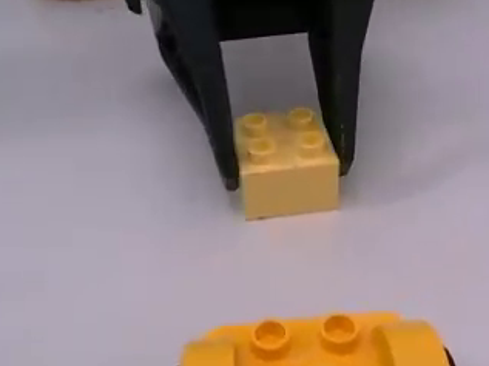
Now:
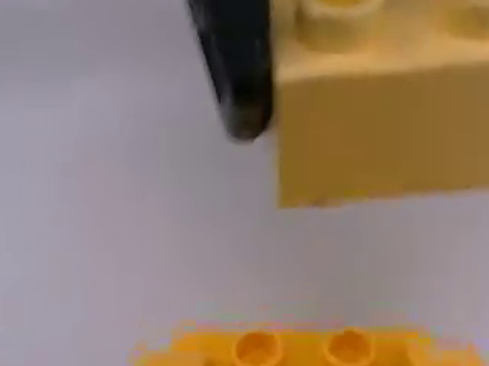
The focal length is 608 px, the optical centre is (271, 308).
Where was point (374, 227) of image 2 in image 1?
[354, 234]
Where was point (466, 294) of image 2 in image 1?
[432, 281]
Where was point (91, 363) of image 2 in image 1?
[140, 360]
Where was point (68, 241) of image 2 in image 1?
[108, 267]
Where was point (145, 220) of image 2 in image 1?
[168, 244]
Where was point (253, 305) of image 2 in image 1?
[263, 304]
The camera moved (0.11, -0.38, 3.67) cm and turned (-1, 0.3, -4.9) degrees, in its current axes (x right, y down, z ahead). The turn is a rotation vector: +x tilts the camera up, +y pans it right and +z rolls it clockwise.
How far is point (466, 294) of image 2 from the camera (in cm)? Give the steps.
Same point in image 1: (432, 281)
Lens distortion: small
Corrected for the turn = (432, 281) rotated by (1, -0.3, 4.9) degrees = (431, 284)
Disparity in x = 431 - 466 = -35 px
Pixels from centre = 431 - 271 = 160 px
Depth = (focal length * move right - pixels from centre * move ahead) / disparity = (608 * 0.11 - 160 * 3.67) / (-35) = (66.88 - 587.2) / (-35) = -520.32 / (-35) = 14.9 cm
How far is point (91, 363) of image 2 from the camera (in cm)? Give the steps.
Same point in image 1: (140, 360)
Lens distortion: small
Corrected for the turn = (140, 360) rotated by (1, -0.3, 4.9) degrees = (133, 338)
Disparity in x = 133 - 91 = 42 px
Pixels from centre = 133 - 271 = -138 px
Depth = (focal length * move right - pixels from centre * move ahead) / disparity = (608 * 0.11 - (-138) * 3.67) / 42 = (66.88 - (-506.46)) / 42 = 573.34 / 42 = 13.7 cm
